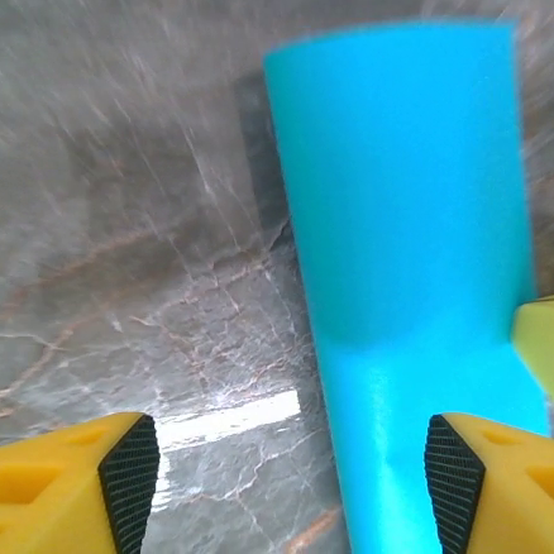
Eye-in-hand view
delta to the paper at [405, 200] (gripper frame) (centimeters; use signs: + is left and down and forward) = (-2.9, -2.8, +5.3)
